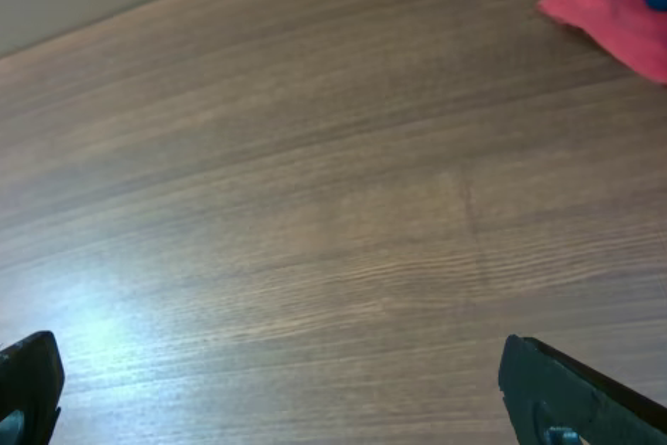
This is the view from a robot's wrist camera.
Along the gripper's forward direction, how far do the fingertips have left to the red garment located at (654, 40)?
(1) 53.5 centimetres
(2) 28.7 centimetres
2
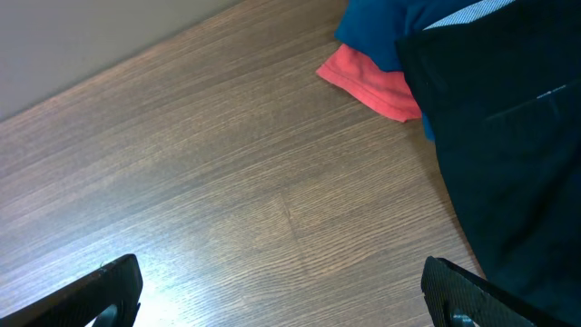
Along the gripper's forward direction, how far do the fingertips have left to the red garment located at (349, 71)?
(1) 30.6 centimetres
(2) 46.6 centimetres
1
